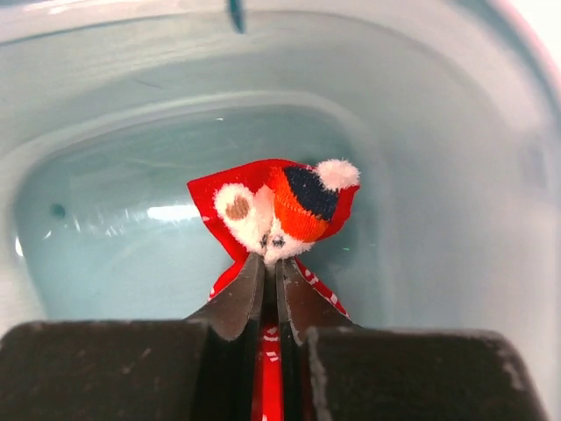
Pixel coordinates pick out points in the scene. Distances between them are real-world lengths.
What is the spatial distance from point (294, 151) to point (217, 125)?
3.8 cm

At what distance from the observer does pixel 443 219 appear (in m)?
0.174

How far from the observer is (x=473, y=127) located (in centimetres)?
16.1

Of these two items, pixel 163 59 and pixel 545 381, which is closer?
pixel 163 59

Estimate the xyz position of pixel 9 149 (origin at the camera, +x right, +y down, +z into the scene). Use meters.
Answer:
(-0.134, -0.031, 0.167)

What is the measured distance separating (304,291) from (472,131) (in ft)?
0.401

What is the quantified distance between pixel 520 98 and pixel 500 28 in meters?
0.033

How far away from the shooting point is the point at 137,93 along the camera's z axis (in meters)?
0.159

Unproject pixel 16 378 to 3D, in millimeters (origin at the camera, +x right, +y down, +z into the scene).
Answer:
(-24, 15, 31)

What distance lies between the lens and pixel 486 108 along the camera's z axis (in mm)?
159

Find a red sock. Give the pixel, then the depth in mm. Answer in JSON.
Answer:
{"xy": [210, 189], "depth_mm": 135}

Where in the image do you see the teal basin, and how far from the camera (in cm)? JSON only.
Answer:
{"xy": [131, 132], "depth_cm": 16.3}

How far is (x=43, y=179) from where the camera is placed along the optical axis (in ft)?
0.560

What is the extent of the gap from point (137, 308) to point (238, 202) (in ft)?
0.341

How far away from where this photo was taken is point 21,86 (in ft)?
0.521

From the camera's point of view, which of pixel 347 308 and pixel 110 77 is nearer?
pixel 110 77

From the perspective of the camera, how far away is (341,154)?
0.544 feet

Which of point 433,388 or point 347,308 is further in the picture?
point 347,308

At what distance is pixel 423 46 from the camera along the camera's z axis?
152 millimetres
